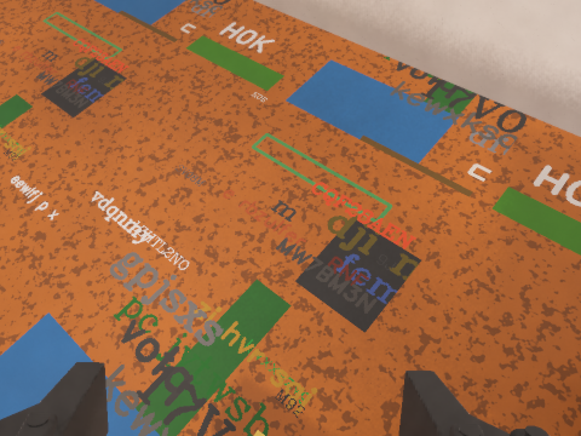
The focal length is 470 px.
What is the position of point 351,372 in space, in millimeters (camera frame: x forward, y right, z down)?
(222, 28, 72)

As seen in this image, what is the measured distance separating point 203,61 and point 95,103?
87 mm

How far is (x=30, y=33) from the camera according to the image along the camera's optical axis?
15.40 inches

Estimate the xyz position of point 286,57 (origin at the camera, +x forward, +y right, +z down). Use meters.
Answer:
(0.350, -0.004, -0.119)

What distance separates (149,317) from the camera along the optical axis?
24.2 centimetres

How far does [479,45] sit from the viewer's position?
0.668 metres

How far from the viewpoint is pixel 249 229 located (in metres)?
0.269

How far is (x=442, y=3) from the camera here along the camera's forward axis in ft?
2.162

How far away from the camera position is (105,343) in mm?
235

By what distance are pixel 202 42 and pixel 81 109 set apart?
107mm

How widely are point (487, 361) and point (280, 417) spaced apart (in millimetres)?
98

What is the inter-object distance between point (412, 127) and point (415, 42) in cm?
49.0

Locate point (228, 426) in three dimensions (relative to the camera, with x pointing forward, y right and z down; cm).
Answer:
(21.1, -2.8, 9.4)

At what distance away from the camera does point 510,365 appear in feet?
0.725

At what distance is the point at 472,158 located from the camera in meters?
0.287

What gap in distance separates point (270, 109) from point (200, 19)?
0.410 ft

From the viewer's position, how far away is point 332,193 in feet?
0.916

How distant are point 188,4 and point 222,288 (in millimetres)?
271
